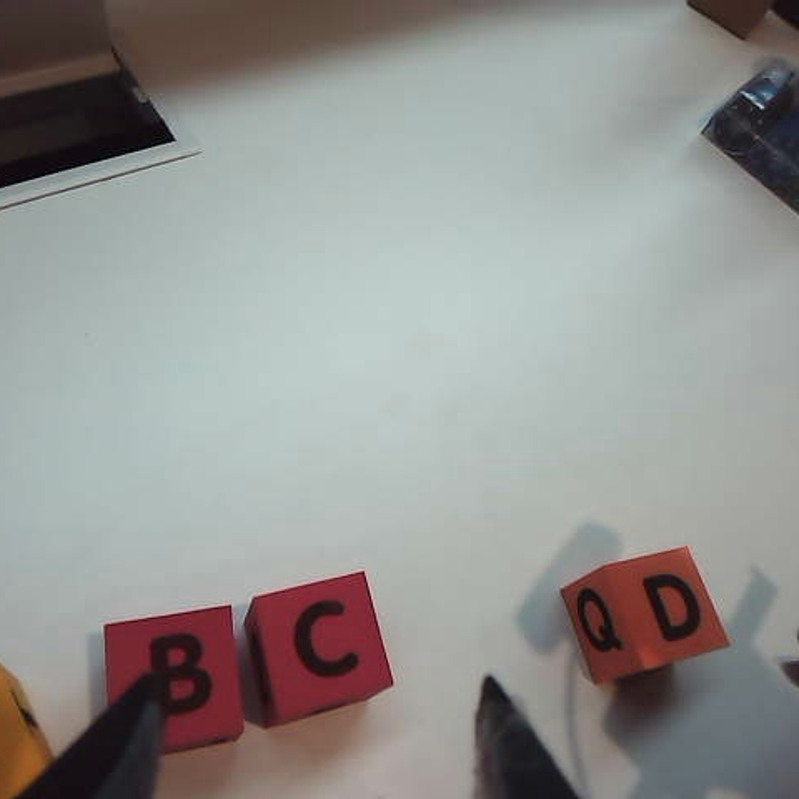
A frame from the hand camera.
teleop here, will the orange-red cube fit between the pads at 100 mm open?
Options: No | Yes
Yes
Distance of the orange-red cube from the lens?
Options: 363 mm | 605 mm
363 mm
